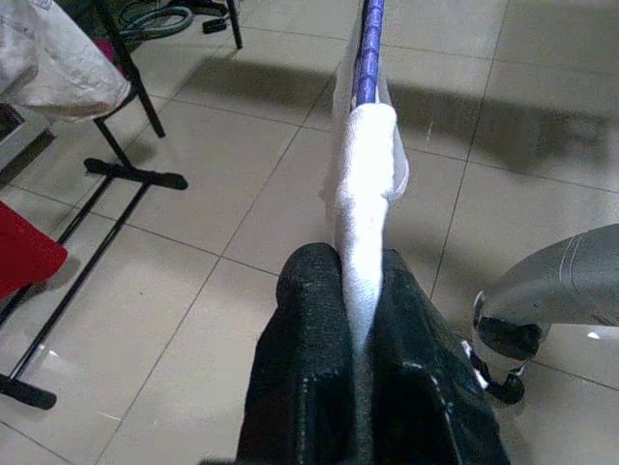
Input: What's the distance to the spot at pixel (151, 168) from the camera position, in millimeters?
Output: 1247 mm
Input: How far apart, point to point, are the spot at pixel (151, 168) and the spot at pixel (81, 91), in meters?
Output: 0.408 m
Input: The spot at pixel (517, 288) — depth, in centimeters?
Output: 50.5 cm
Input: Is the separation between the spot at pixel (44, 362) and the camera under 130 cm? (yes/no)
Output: yes
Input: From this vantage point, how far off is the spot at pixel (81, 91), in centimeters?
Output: 85.2 cm
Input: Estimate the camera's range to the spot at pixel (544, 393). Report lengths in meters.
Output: 0.824 m
